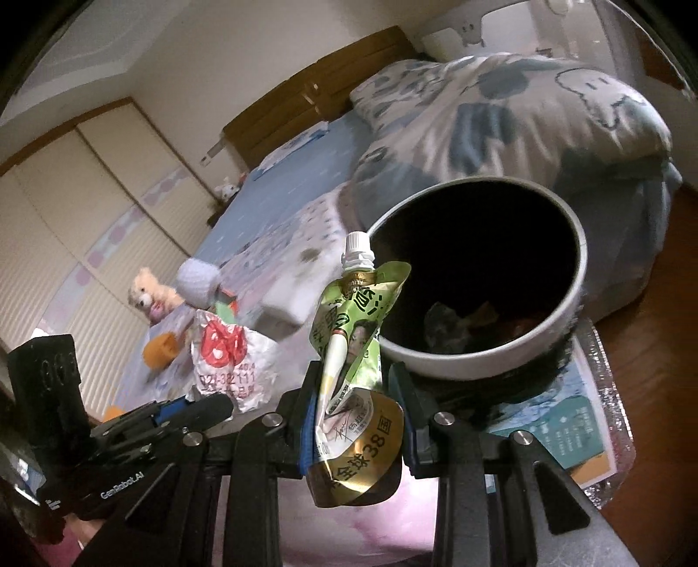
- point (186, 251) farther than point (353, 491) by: 185.2 cm
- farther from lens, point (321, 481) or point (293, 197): point (293, 197)
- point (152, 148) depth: 168.7 cm
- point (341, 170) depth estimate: 81.4 cm
